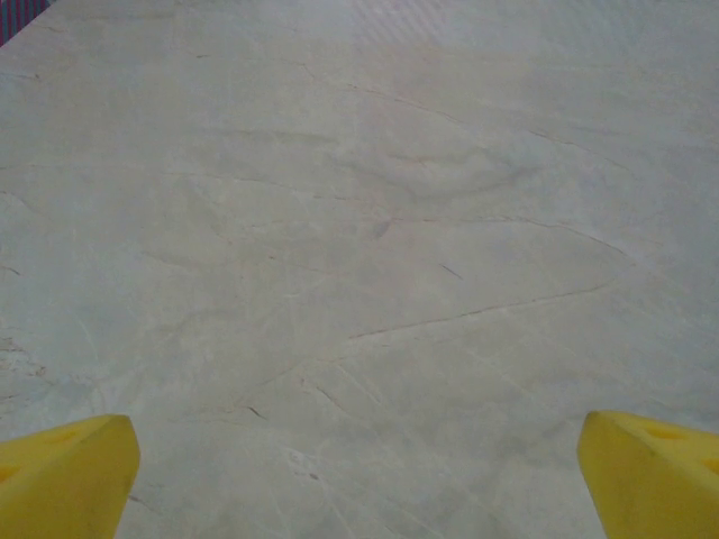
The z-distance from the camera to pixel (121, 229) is 19cm.
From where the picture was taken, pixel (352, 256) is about 18cm away.
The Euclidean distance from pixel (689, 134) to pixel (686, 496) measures 23cm.
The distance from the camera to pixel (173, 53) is 27cm.
